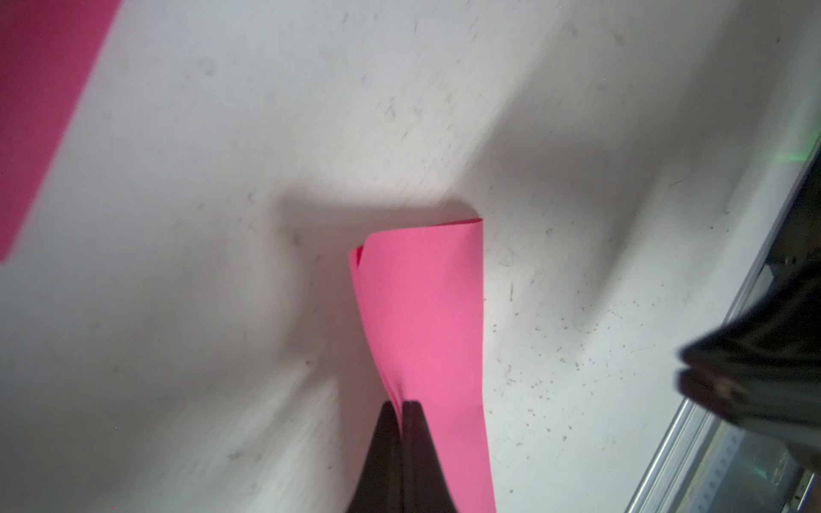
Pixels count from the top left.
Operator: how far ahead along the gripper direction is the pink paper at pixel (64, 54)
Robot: It's 14 millimetres.
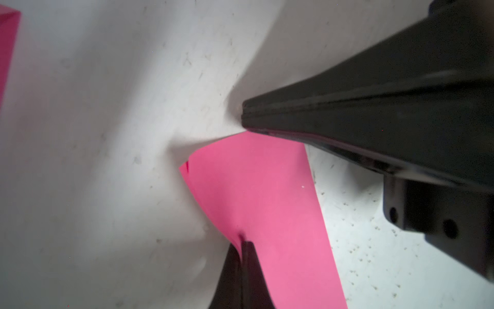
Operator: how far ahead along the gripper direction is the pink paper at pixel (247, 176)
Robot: It's 16 millimetres.
